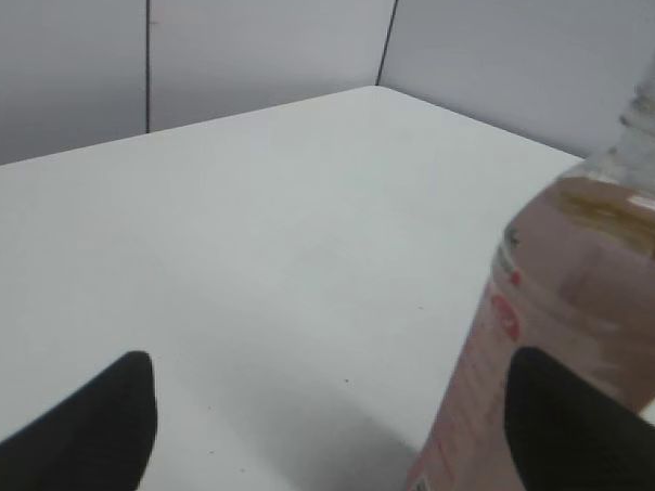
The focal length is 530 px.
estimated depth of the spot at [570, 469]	95 millimetres
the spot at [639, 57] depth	613 millimetres
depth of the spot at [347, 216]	454 millimetres
